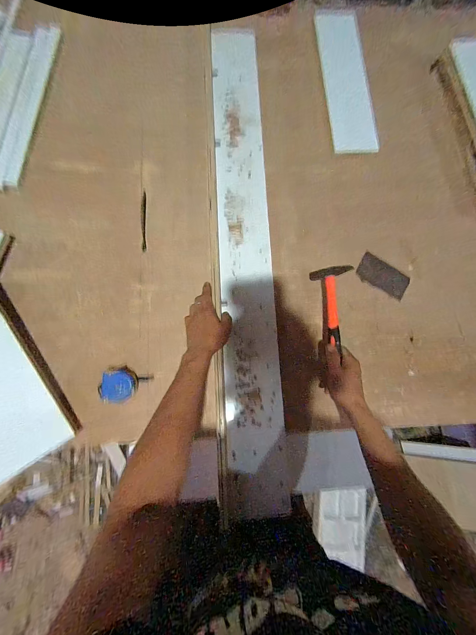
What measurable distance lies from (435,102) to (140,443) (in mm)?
1061

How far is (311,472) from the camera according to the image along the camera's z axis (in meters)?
1.235

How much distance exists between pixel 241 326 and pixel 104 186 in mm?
482

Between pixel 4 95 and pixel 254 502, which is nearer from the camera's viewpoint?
pixel 254 502

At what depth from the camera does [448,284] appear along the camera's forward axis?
2.055 ft

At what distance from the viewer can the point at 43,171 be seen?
2.000 ft

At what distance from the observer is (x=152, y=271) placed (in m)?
0.598

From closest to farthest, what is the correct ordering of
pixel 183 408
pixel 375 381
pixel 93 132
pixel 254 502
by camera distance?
pixel 183 408, pixel 254 502, pixel 375 381, pixel 93 132

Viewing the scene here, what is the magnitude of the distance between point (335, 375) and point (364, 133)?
656 mm

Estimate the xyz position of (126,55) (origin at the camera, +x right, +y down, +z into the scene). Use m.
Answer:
(-0.301, -0.705, 0.681)

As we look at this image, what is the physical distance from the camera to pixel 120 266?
59.2 centimetres

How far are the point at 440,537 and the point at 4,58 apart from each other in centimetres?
130.8

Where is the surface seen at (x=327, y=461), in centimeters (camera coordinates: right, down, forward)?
(43.7, 70.8, 124.2)

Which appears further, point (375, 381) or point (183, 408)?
point (375, 381)

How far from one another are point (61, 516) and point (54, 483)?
155 mm

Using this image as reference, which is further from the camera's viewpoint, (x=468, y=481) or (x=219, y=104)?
(x=468, y=481)

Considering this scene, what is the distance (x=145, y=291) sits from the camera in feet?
1.929

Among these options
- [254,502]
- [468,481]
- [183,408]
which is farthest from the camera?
[468,481]

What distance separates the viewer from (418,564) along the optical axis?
0.347 meters

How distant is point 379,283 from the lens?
0.619 m

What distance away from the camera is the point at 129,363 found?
559 mm

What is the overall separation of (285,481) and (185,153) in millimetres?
801

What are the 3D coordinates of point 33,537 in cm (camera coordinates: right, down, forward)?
(-94.8, 102.3, 117.5)
